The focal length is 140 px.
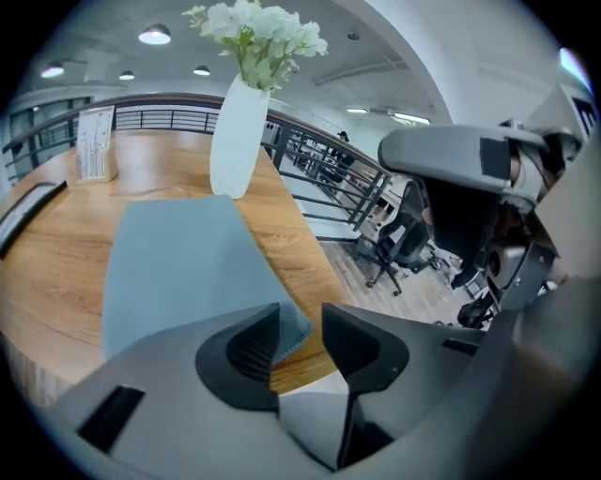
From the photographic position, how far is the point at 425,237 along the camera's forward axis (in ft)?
3.196

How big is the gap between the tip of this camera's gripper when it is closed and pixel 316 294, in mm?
51

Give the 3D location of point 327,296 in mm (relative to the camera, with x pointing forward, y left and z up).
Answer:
(161, -31, -71)

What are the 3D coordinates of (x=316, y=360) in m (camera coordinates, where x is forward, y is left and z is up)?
(0.105, -0.014, -0.112)

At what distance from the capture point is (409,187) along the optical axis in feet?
3.520

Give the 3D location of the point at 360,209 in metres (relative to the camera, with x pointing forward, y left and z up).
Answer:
(1.694, -0.736, 0.355)

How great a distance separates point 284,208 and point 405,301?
1.980 metres

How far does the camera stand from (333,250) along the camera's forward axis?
1.689 meters

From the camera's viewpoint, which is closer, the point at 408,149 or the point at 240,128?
the point at 408,149

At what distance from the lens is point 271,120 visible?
773 millimetres

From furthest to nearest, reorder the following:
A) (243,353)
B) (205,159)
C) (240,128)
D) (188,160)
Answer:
(205,159)
(188,160)
(240,128)
(243,353)

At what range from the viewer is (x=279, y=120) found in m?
0.778

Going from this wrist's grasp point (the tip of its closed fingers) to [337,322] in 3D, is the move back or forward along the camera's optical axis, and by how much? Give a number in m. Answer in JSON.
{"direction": "back", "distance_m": 0.030}

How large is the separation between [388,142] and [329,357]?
182mm

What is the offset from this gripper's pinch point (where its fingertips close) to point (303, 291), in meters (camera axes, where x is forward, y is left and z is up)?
(0.046, 0.006, -0.008)

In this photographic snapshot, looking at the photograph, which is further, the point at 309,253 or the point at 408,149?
the point at 309,253

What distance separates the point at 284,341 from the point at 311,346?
0.035m

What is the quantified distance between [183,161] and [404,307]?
2.159 metres

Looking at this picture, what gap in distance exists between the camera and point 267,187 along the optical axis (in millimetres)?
328

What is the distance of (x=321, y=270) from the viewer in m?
0.191

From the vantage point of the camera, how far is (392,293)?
1.489m

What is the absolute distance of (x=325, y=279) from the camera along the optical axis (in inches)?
7.10

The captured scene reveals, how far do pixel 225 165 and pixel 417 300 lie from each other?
2.421 m

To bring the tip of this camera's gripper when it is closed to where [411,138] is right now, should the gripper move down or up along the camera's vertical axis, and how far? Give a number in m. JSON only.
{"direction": "up", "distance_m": 0.111}

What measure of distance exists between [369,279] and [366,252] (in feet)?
1.056

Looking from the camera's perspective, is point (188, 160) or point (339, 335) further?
point (188, 160)

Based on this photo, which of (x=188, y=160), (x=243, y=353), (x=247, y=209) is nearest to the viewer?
(x=243, y=353)
